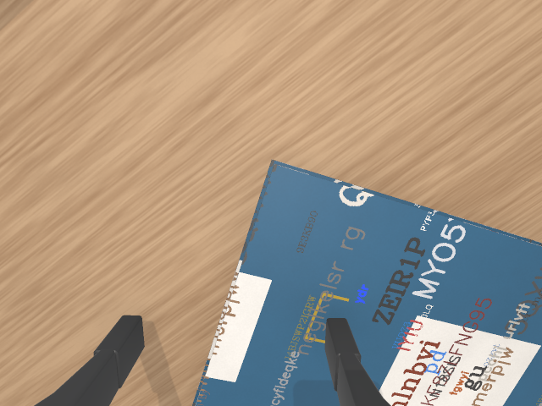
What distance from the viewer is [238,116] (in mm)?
129

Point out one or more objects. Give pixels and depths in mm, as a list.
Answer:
- book (395, 296): 146 mm

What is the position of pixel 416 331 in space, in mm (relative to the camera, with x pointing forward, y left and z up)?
(152, -69, -61)

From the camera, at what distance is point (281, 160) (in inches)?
5.34

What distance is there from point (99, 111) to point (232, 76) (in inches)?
2.09

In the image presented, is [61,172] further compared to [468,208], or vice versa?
[468,208]

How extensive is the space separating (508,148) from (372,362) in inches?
4.60

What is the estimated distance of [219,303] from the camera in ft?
0.501

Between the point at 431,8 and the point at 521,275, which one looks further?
the point at 521,275

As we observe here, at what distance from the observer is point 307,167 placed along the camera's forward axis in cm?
13.7

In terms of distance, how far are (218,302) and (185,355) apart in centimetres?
3.4

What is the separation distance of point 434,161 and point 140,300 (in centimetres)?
14.7

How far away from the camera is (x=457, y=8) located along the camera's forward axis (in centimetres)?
12.4

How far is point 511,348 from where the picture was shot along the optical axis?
160mm

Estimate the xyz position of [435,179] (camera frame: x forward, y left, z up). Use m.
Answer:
(0.144, -0.074, 0.010)

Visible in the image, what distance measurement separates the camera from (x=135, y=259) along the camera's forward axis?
0.468 ft

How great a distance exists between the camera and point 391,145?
0.138 meters

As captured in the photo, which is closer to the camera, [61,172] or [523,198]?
[61,172]
